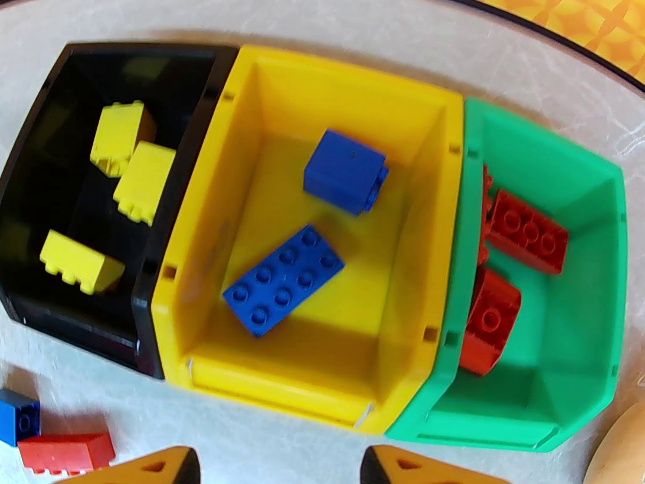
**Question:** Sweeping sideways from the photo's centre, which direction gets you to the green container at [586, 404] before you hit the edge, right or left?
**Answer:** Right

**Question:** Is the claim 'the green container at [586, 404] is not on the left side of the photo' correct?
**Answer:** Yes

